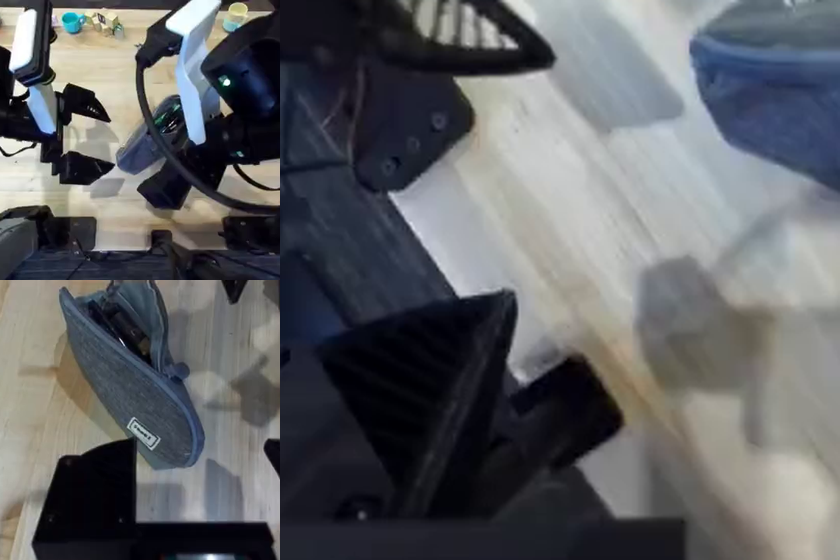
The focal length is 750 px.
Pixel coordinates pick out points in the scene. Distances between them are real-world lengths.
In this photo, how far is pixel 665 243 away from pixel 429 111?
0.142 meters

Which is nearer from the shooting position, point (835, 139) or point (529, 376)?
point (835, 139)

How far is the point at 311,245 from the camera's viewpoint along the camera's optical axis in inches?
61.99

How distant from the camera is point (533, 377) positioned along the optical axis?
0.412 m

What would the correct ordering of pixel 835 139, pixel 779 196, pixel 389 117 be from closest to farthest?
1. pixel 835 139
2. pixel 779 196
3. pixel 389 117

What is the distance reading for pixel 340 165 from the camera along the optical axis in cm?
151.9

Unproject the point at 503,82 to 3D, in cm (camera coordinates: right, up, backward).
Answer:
(-2.9, 10.2, -38.9)

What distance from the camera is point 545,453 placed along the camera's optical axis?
354 mm

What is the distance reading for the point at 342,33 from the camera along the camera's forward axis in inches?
7.91

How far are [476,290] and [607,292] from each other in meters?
0.075

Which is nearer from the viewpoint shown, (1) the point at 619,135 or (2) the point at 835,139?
(2) the point at 835,139

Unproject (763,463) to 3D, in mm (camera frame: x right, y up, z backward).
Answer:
(102, -92, -366)

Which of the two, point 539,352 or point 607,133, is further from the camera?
point 539,352

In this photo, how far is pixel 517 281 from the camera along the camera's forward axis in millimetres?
406

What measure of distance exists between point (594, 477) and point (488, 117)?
0.200 m

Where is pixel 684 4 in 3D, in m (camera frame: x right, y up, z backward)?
(0.059, 0.131, -0.344)

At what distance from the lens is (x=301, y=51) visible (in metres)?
0.203

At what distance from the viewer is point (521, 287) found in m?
0.405

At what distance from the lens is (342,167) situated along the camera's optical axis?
151.7cm

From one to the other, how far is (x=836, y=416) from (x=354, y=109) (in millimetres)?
296

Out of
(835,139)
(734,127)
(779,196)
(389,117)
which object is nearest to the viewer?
(835,139)

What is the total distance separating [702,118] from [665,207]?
0.153 feet
